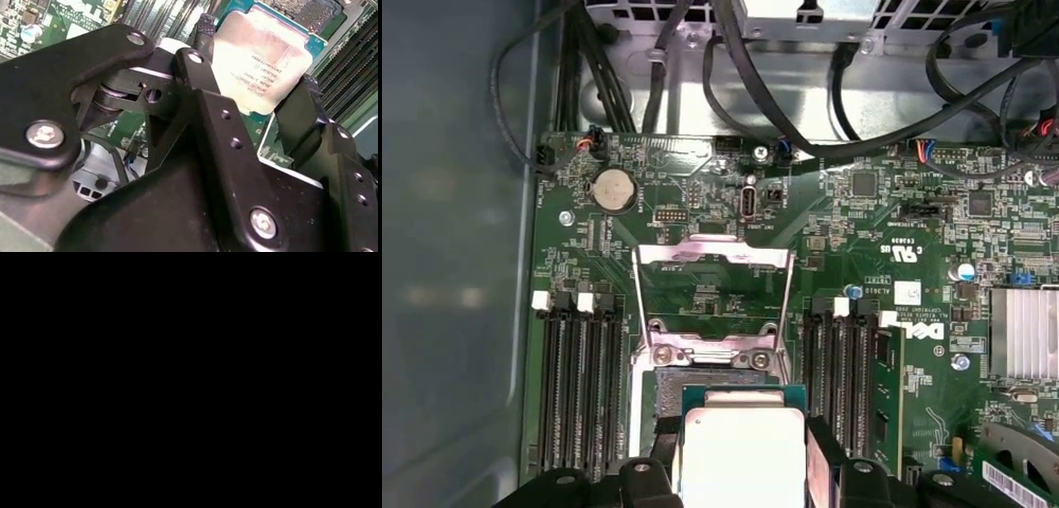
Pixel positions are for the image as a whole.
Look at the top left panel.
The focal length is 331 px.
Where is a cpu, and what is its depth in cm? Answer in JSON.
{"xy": [262, 62], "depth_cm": 14.2}
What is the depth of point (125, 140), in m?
0.24
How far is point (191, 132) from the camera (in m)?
0.09
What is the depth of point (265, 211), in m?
0.07
